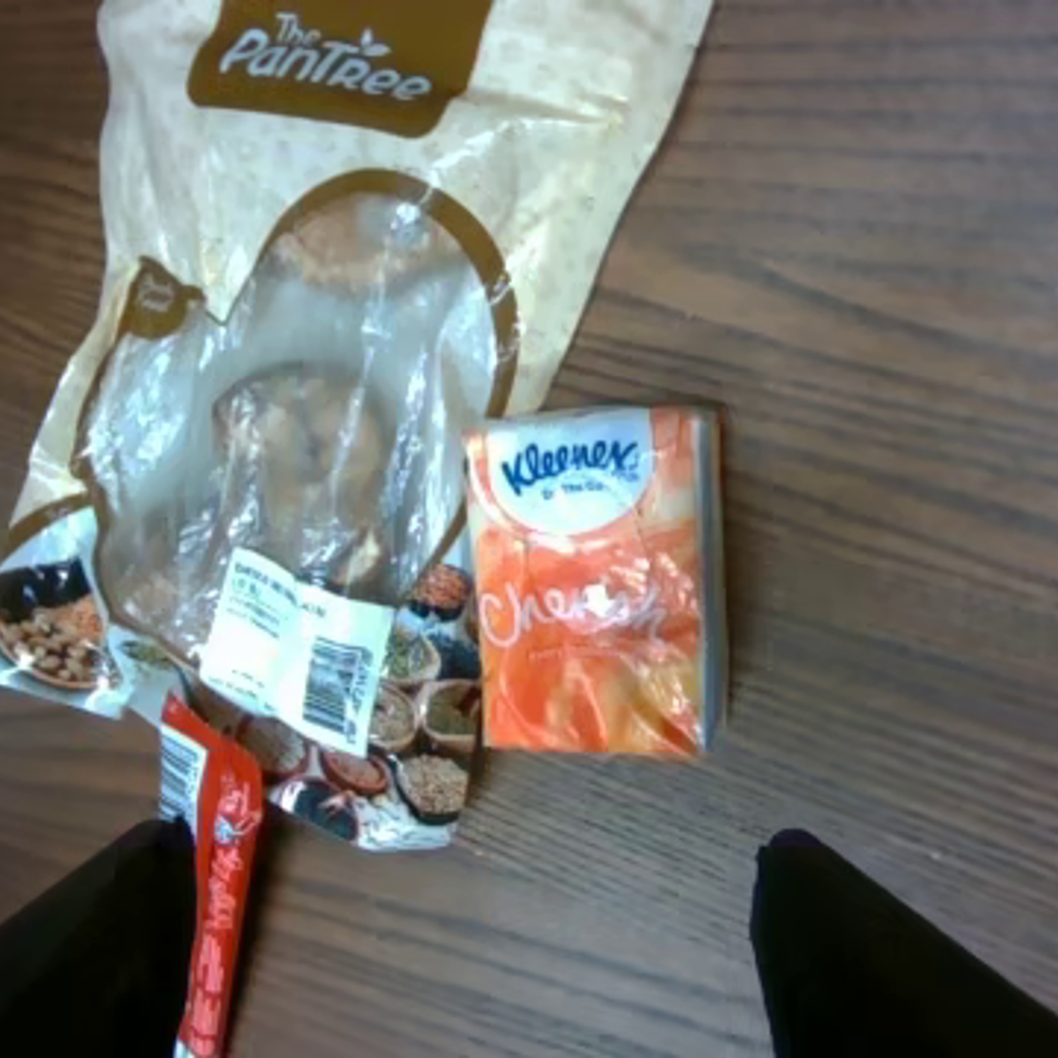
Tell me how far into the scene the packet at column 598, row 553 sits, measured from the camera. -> approximately 20.0 cm
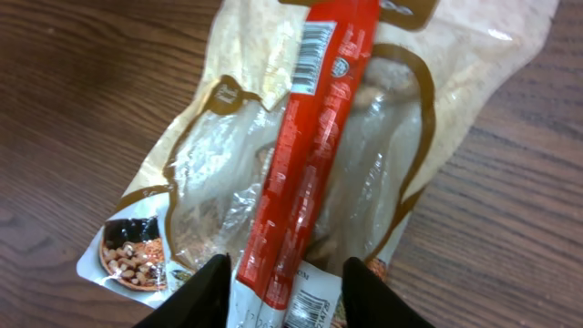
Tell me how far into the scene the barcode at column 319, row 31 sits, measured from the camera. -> approximately 12.4 cm
